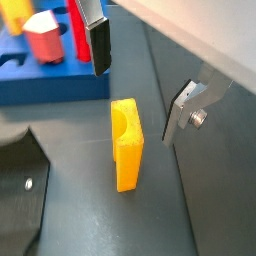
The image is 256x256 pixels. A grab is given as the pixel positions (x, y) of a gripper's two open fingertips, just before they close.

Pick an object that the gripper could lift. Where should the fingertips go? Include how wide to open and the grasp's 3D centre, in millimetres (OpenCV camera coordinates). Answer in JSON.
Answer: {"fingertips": [[111, 143], [146, 137]], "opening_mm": 44, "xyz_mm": [5, 12, 194]}

